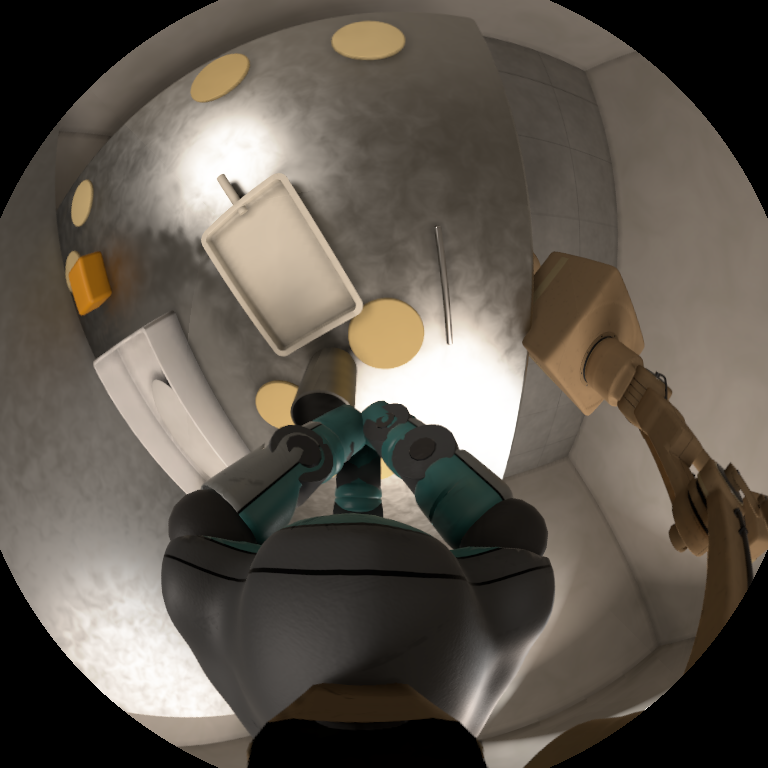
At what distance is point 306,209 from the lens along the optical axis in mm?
383

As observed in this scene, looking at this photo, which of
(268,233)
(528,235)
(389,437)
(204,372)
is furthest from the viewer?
(204,372)

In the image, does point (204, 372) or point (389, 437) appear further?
point (204, 372)

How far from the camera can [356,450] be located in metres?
0.107

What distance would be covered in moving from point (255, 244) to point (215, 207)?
149mm

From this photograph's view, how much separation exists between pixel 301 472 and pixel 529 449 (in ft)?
8.294

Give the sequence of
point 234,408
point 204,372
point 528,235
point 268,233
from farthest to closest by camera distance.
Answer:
1. point 234,408
2. point 204,372
3. point 528,235
4. point 268,233

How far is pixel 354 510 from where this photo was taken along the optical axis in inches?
4.05

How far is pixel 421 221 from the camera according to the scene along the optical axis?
43.9 centimetres

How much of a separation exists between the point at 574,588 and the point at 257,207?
9.264 ft

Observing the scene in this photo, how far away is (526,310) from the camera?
0.553 m

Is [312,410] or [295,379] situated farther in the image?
[295,379]

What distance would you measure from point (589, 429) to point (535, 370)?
1083 mm

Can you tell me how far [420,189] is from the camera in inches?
15.76

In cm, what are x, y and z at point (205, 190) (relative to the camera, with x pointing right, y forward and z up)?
(-39.9, 34.1, 43.2)

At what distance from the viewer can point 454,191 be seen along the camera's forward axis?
402 mm

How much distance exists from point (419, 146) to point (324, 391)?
531 mm

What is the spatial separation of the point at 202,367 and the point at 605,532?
3.054 m

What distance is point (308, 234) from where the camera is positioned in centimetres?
43.3

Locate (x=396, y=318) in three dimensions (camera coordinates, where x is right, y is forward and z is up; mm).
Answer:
(27, 541, 144)

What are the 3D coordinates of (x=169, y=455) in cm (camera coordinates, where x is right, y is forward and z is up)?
(-80.8, 68.0, -26.9)

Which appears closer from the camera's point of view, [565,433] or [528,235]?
[528,235]

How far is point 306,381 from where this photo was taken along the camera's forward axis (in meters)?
0.468
